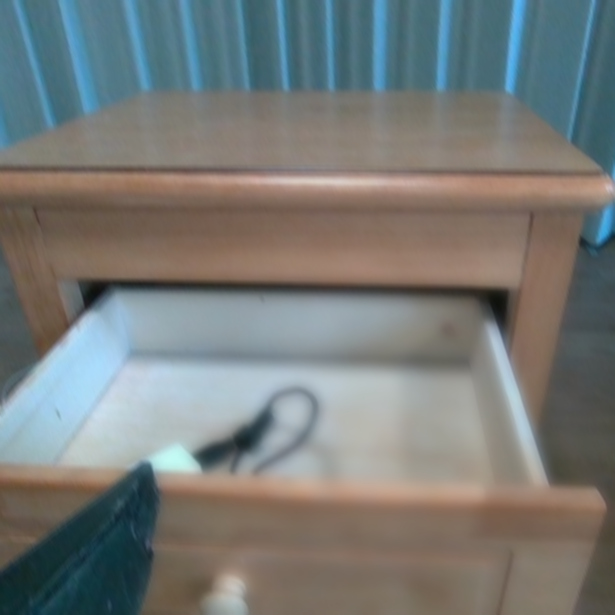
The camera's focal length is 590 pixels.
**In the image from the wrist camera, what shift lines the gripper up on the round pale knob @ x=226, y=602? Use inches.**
2.6 left and 7.5 down

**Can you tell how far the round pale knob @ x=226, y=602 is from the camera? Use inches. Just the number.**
11.6

